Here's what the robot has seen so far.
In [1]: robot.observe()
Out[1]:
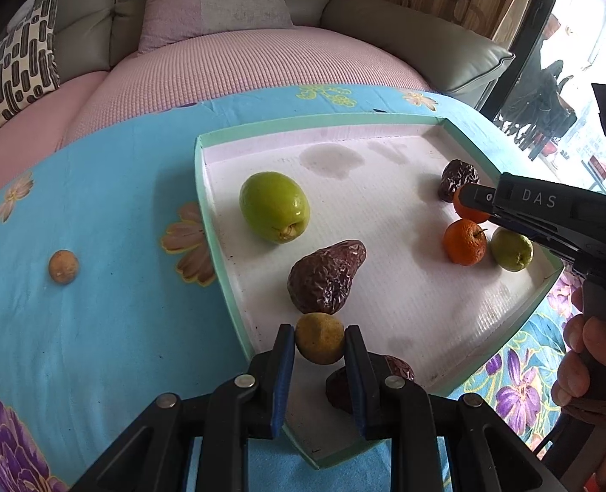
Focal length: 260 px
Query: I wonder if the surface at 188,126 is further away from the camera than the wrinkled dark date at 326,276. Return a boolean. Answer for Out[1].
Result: True
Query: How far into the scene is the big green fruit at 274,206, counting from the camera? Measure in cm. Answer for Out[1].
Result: 14 centimetres.
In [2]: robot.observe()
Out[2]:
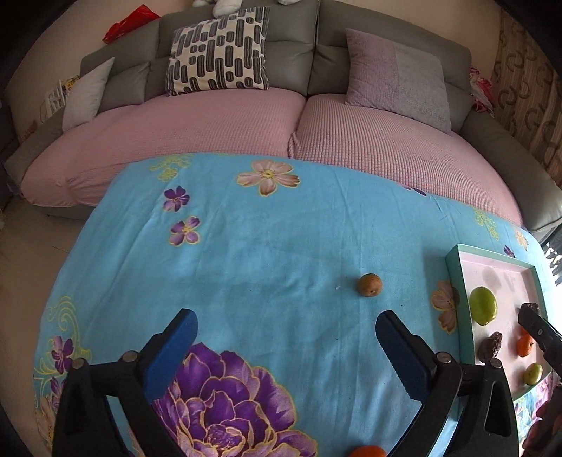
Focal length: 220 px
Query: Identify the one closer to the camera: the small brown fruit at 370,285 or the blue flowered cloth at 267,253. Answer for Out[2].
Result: The small brown fruit.
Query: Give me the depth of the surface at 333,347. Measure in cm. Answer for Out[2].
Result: 18 centimetres.
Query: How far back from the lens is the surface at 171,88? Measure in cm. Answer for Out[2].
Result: 53 centimetres.
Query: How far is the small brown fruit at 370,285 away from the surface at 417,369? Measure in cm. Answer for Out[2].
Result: 14 centimetres.
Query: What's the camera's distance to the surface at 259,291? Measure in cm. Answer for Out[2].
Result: 21 centimetres.
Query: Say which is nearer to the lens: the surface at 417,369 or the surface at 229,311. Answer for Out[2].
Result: The surface at 417,369.
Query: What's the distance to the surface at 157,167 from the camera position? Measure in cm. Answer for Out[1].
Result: 20 centimetres.
